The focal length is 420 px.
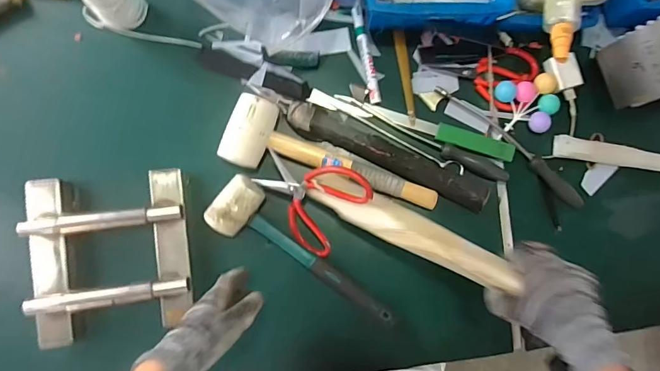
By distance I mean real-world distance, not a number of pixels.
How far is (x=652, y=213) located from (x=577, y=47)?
0.29 metres

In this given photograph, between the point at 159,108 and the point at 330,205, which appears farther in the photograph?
the point at 159,108

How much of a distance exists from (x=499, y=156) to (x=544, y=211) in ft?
0.35

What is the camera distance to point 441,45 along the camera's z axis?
1.961ft

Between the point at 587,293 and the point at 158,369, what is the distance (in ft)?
1.32

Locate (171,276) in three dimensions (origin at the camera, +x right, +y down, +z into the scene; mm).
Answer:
(-191, 112, 556)

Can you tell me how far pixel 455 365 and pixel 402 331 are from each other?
2.761 ft

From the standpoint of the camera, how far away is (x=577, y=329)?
358 millimetres

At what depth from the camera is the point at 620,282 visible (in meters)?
0.62

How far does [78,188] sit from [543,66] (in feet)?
2.17

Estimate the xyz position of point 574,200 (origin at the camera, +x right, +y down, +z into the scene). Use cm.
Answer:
(35.7, 2.2, 56.5)

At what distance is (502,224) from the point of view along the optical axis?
0.58m

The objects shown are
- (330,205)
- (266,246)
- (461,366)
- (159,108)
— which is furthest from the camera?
(461,366)

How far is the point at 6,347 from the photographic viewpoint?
2.018 ft

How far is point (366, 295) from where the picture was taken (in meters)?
0.57

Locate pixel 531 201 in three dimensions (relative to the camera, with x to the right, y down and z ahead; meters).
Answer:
(0.300, 0.024, 0.584)

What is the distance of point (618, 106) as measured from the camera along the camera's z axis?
55.2 cm

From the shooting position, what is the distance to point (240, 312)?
0.44 metres

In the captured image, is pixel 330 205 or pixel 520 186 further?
pixel 520 186

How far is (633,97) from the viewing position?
1.681ft

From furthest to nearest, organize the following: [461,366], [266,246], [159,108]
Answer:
[461,366], [159,108], [266,246]

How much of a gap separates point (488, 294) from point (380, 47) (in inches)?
14.86
